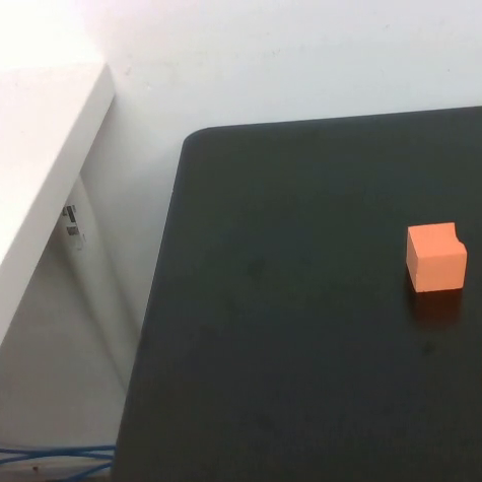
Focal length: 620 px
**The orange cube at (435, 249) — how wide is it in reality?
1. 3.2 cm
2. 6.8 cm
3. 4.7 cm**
3. 4.7 cm

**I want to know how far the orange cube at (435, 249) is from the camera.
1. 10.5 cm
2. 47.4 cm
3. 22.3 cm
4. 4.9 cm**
2. 47.4 cm

